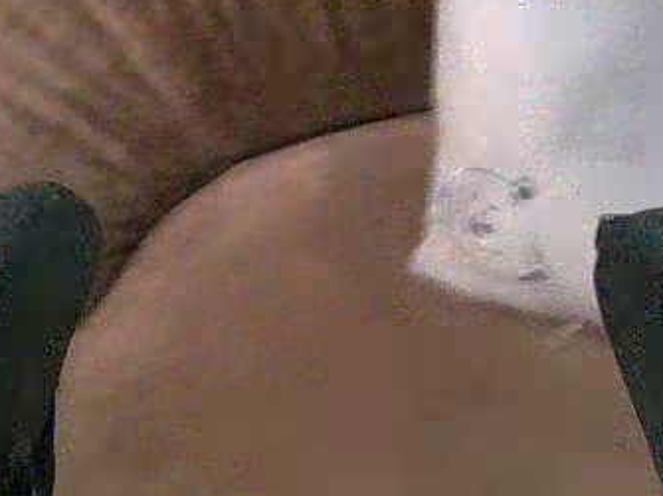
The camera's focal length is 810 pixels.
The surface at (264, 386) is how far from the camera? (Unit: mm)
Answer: 562
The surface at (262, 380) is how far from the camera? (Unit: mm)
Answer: 565
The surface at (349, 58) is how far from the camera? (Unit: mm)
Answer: 667
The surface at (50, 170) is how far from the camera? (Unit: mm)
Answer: 631
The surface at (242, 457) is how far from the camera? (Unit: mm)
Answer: 533
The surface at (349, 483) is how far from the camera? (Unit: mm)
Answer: 504
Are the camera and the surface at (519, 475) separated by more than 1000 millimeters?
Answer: No
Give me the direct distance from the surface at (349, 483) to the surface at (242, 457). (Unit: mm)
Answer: 74
